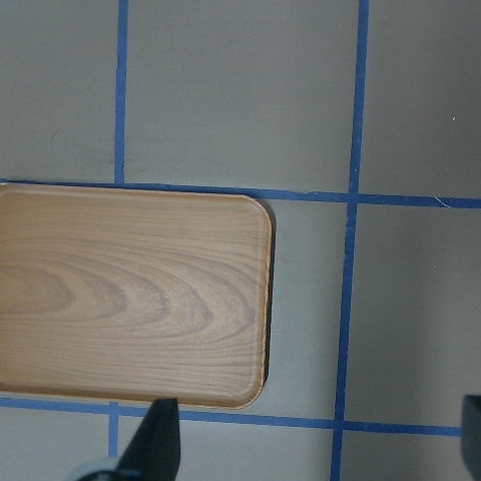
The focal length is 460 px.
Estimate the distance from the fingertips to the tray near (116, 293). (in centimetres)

38.4 centimeters

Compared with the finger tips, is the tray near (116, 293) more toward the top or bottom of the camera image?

top

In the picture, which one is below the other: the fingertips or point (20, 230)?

the fingertips

